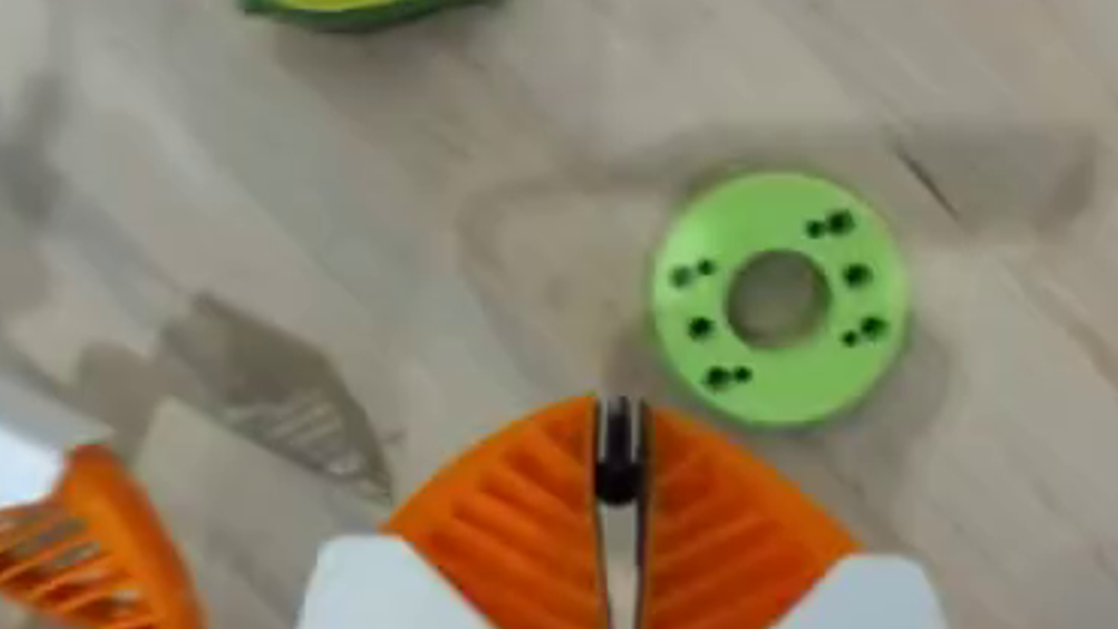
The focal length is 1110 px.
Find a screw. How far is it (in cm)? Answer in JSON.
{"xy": [620, 464], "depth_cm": 18.1}
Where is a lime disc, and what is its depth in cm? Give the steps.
Location: (781, 294)
Opposite edges: (654, 299), (907, 299)
Size in the image = 907 - 654 = 253 px
Physical size ~ 8.8 cm
Depth = focal length * physical size / size in the image = 1110 * 8.8 / 253 = 38.6 cm
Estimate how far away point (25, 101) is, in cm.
40.6
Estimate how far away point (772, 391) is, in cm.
39.4
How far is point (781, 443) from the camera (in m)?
0.417
